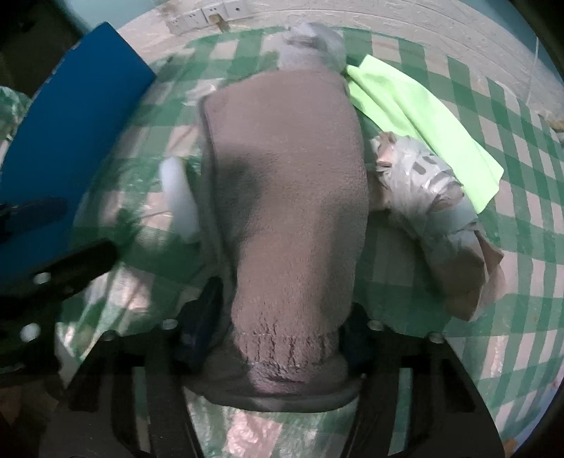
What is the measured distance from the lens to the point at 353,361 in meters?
0.062

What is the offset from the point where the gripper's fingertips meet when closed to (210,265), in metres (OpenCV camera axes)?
(-0.041, -0.013, 0.008)

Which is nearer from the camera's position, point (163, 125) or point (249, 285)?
point (249, 285)

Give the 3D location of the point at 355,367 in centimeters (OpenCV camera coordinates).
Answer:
(2.9, 4.8, 6.0)

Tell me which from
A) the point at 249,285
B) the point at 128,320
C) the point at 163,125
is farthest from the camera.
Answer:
the point at 163,125

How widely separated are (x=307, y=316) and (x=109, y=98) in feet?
0.844

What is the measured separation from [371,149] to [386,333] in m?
0.093

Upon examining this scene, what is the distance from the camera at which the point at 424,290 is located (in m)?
0.110

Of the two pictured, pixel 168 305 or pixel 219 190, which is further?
pixel 168 305

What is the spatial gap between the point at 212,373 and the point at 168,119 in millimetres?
203

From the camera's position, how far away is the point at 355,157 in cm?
8.9

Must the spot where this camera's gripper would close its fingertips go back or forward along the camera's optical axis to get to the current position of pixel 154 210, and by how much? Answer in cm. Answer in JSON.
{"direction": "forward", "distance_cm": 2.3}

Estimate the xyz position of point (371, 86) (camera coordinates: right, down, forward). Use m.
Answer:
(0.080, -0.115, 0.136)

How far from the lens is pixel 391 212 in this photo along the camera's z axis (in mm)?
118

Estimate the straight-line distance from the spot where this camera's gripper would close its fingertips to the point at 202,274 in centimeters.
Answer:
4.9

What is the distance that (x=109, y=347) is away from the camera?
5.5 centimetres

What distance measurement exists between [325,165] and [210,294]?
0.074 meters

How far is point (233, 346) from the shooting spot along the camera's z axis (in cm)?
7.3

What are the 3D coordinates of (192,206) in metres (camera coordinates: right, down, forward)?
(-0.056, -0.015, 0.145)

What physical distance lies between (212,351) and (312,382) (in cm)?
4.0

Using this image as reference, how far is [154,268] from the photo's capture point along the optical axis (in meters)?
0.141

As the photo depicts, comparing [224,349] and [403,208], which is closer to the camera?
[224,349]

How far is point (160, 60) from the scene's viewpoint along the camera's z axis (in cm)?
21.0

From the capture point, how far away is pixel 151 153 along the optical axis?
0.538 feet

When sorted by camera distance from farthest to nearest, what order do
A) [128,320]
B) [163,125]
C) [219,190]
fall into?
[163,125] → [128,320] → [219,190]

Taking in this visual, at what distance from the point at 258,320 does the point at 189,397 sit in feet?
0.326

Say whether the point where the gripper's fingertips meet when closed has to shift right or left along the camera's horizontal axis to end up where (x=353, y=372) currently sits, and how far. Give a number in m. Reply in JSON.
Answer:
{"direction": "right", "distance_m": 0.027}
